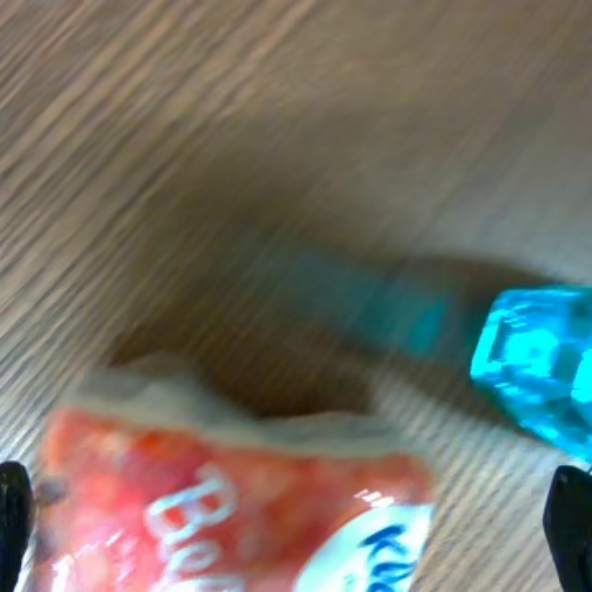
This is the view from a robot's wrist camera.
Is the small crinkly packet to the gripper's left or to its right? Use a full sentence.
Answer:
In the photo, the small crinkly packet is found to the left of the gripper.
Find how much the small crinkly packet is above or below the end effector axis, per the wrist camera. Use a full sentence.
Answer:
In the tool frame, the small crinkly packet's up/down displacement from the approach line is 0.1 cm down.
